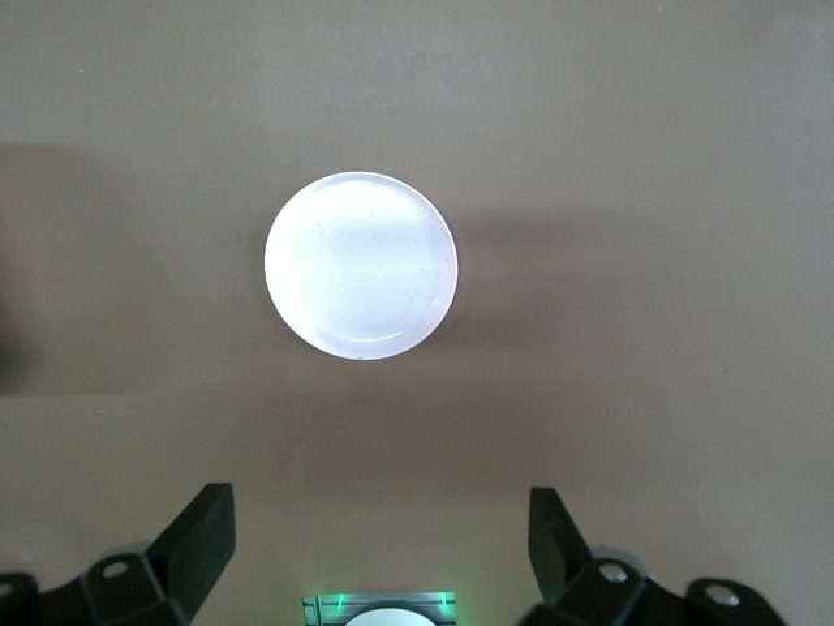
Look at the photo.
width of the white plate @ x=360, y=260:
18.5 centimeters.
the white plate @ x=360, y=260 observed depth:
49.9 centimeters.
